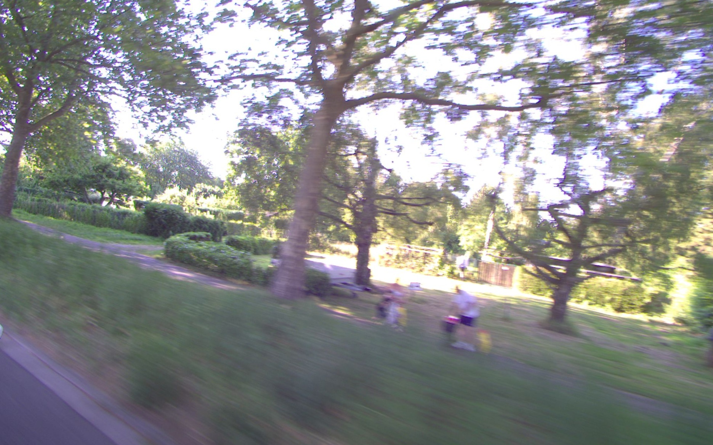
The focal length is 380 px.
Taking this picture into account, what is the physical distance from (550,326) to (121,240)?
80.6 ft

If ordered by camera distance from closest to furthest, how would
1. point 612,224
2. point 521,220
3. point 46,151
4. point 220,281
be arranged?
1. point 612,224
2. point 220,281
3. point 521,220
4. point 46,151

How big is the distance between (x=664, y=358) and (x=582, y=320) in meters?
4.49

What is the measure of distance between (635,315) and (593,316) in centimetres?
406

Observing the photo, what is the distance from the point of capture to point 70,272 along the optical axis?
5.06 meters

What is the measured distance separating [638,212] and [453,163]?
6208 millimetres

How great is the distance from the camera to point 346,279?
50.6 feet

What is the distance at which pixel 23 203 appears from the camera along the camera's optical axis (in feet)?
119

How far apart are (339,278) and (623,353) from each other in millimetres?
9658

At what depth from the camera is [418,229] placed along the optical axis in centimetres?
1895

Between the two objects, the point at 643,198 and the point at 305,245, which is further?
the point at 643,198

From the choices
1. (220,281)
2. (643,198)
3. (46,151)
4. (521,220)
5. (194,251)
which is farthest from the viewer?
(46,151)

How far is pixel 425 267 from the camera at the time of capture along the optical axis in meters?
26.9

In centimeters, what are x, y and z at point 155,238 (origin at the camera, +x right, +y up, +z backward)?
(-1457, -112, -2722)

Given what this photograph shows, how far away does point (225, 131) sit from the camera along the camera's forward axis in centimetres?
1432

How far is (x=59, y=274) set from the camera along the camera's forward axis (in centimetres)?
592

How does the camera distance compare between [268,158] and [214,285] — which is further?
[268,158]

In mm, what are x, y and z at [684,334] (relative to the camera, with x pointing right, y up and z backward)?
(14289, -4700, -16344)

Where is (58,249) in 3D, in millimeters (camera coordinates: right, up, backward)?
(-4729, -420, -5947)

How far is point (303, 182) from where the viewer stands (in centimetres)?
723

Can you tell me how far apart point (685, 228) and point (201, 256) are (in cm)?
1650

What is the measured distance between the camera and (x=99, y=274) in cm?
571

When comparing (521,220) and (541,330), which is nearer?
(541,330)
